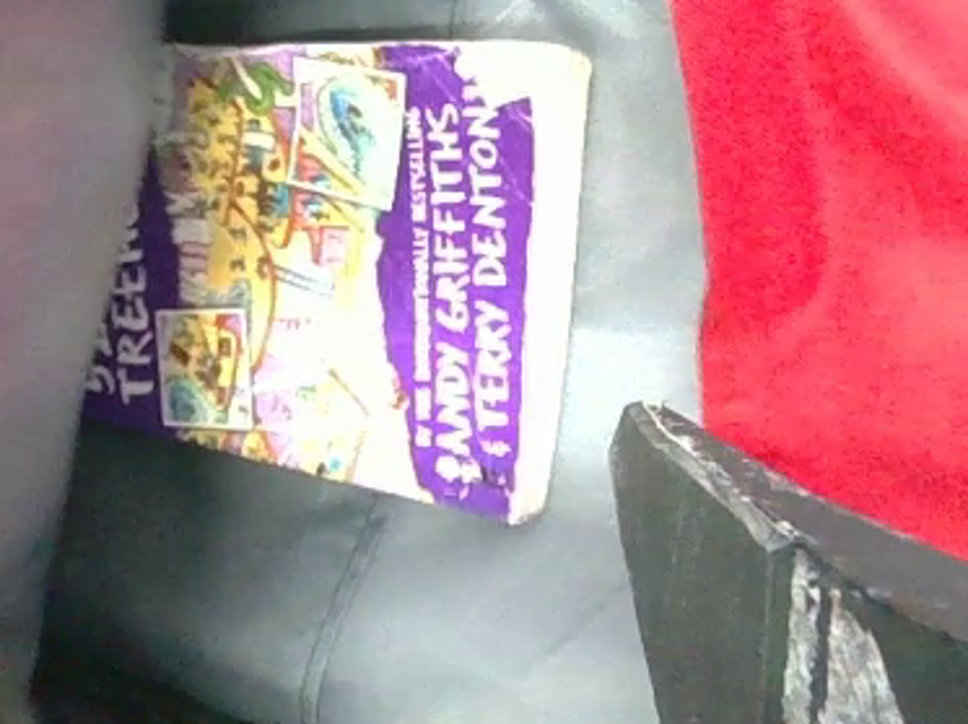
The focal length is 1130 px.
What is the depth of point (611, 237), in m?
0.309
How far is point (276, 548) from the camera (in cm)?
34.8
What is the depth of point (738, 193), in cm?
26.5
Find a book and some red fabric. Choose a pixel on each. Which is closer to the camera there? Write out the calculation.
Book: at (338, 312), depth ≈ 33.7 cm
Red fabric: at (951, 364), depth ≈ 24.8 cm
Comparison: 24.8 < 33.7
Closer: red fabric
